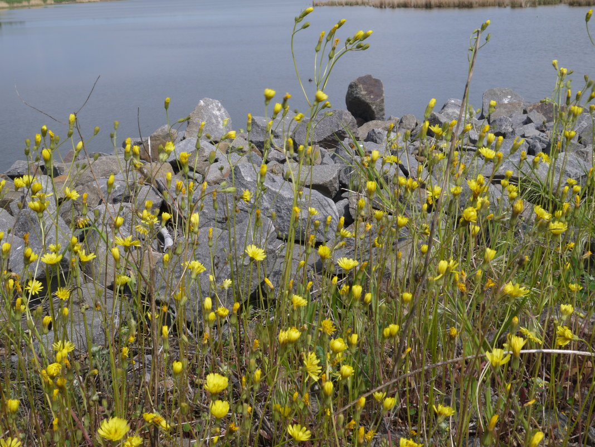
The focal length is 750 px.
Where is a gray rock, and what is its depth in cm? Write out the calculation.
Pixel: (285, 202)
Edges: (234, 172), (336, 221)
Apparent span = √((336 - 234)² + (221 - 172)²) = 113 px
Physical span ≈ 55.1 cm
Distance = focal length · physical span / apparent span = 750 · 55.1 / 113 = 365.7 cm
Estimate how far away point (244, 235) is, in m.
3.414
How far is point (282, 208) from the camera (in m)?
3.634
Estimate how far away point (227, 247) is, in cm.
338.4
